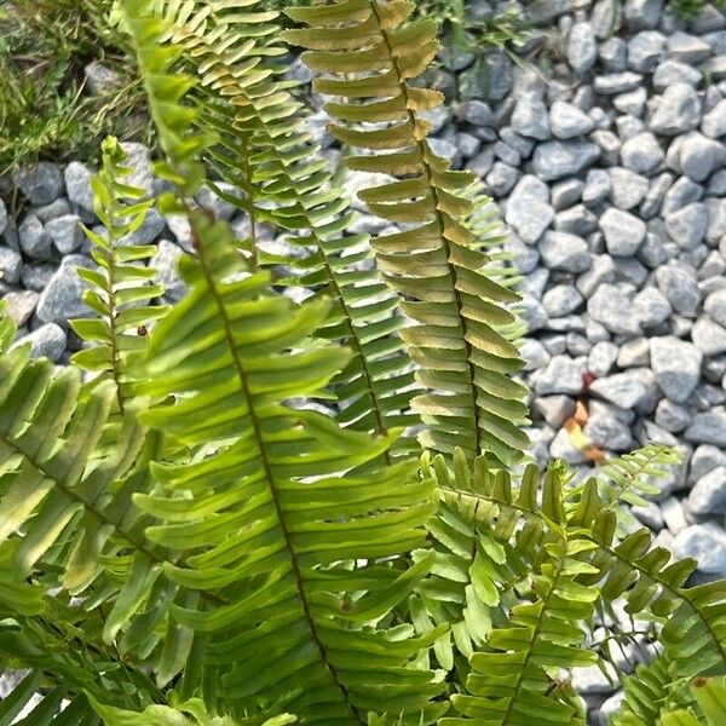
How far is the fern stem at x=113, y=315 to the fern at x=117, y=278? (Unit: centimetres)
Answer:
1.8 cm
What's the distance from my viewpoint to the fern at x=117, y=278? (Unit: centimetres)
Answer:
71.9 cm
How far away from the viewer does the fern stem at x=113, y=315 sit? (Unit: centimetres)
Answer:
71.5 cm
Which is the more faraway one, the spot at pixel x=180, y=155 or the spot at pixel x=281, y=535?
Answer:
the spot at pixel x=281, y=535
For this image, determine the depth of the spot at pixel x=451, y=414. (Unit: centimetres)
Answer:
75.5 cm
Tell me the distance between the spot at pixel x=281, y=535 and the spot at pixel x=451, y=414. (Unit: centimetres)
Answer:
19.9 cm
what is distance between the spot at pixel x=201, y=238 and the spot at pixel x=180, y=155
(Unit: centimetres)
Answer:
2.8 cm
Give me the range from the camera to the spot at pixel x=201, y=238. (Unit: centimetres)
Answer:
48.3 cm
